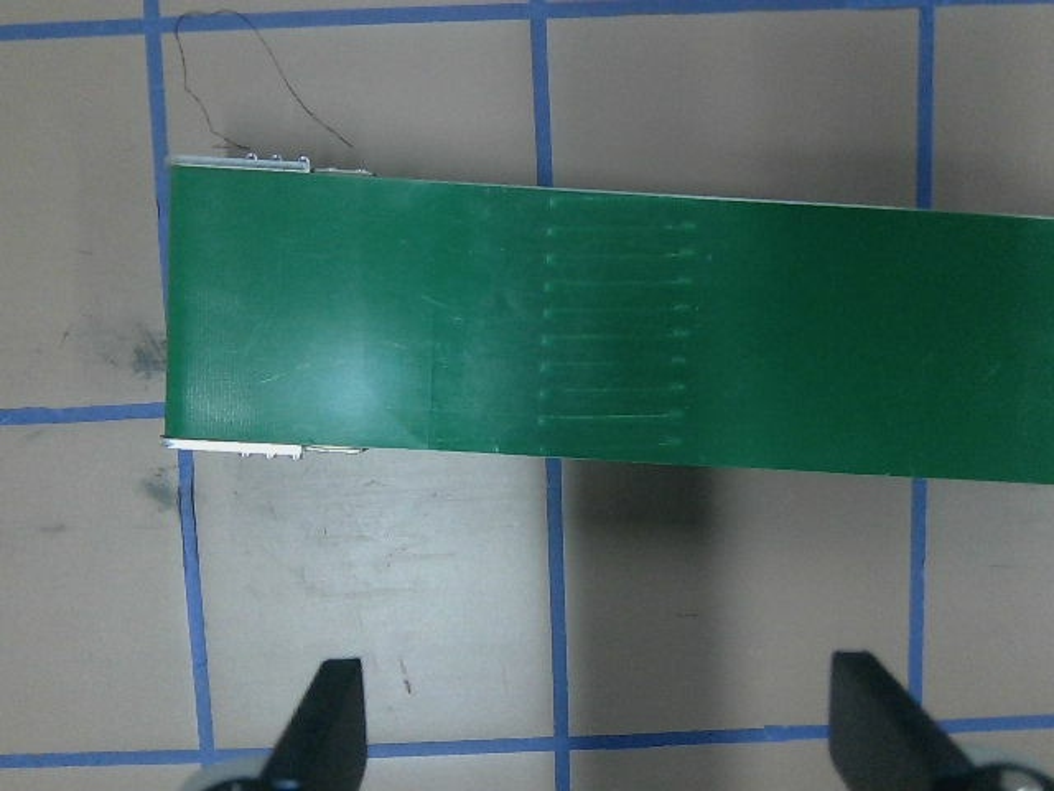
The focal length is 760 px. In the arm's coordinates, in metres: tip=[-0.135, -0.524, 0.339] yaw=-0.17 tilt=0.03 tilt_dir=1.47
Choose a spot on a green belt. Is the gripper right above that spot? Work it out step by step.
Green belt: at (359, 312)
Spot straight below the gripper: (554, 461)
Gap right in the image ≈ -0.108 m
Gap up in the image ≈ 0.085 m
Image right, in the arm's axes = (cos(yaw), sin(yaw)) = (cos(-0.17), sin(-0.17)) = (0.986, -0.169)
Image up, in the arm's axes = (-sin(yaw), cos(yaw)) = (0.169, 0.986)
Move = gap right × image right + gap up × image up = -0.108 × (0.986, -0.169) + 0.085 × (0.169, 0.986) = (-0.092, 0.102) m
New position = tip + move = (-0.135, -0.524) + (-0.092, 0.102) = (-0.227, -0.422) m
Distance to move = √((-0.092)² + 0.102²) = 0.137 m
Lined up (within 0.02 m)? 0.137 ≥ 0.02, so no
